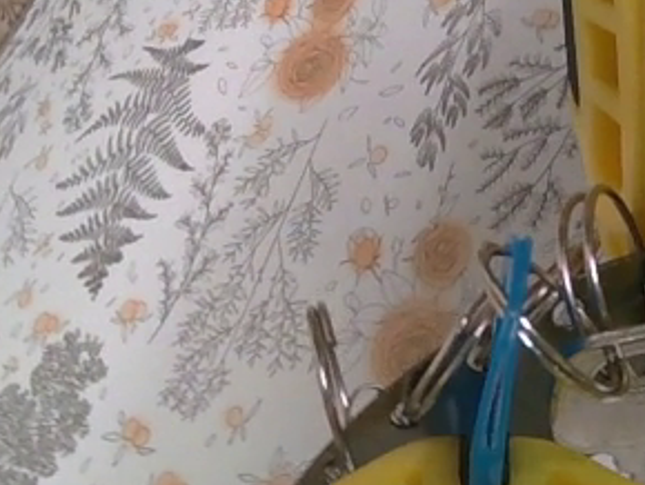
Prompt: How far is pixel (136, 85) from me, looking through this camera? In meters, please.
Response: It's about 0.527 m away.

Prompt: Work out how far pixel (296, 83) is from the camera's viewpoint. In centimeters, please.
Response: Pixel (296, 83) sits about 45.6 cm away.

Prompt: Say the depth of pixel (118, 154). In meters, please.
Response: It's roughly 0.511 m from the lens.

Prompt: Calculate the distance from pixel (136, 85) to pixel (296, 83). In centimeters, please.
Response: Around 11.9 cm.

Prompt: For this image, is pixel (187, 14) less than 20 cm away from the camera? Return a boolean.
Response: False

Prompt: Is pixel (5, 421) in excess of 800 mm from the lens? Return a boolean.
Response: False

